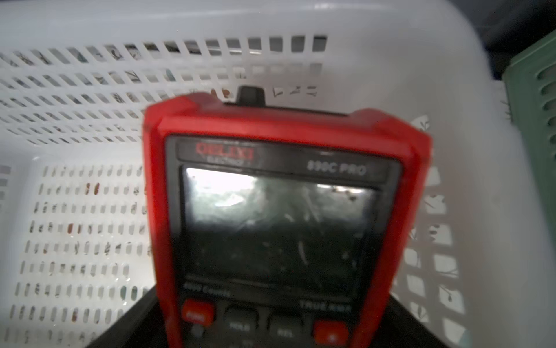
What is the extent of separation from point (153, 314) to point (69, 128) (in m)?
0.18

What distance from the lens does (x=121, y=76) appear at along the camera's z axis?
12.3 cm

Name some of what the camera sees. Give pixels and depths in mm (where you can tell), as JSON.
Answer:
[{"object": "basket", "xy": [74, 96], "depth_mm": 138}, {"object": "multimeter", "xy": [283, 210]}]

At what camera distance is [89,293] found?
6.39 inches

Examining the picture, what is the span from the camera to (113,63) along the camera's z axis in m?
0.12

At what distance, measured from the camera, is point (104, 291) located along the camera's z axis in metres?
0.16

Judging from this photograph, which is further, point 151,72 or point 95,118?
point 95,118

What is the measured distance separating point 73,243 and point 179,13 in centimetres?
20.0

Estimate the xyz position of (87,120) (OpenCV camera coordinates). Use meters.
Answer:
(-0.150, -0.039, 0.160)

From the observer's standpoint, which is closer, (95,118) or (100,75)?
(100,75)

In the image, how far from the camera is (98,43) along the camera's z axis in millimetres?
106

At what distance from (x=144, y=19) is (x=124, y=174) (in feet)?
0.44

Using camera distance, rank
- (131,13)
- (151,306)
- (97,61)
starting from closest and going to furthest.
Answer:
(151,306), (131,13), (97,61)

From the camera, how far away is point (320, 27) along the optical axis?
0.09m

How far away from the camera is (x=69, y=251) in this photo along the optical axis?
0.17 metres

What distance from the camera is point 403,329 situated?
6.1 centimetres

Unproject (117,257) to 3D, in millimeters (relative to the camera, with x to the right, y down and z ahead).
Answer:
(-131, 69, 167)

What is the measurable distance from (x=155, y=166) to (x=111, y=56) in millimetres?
104
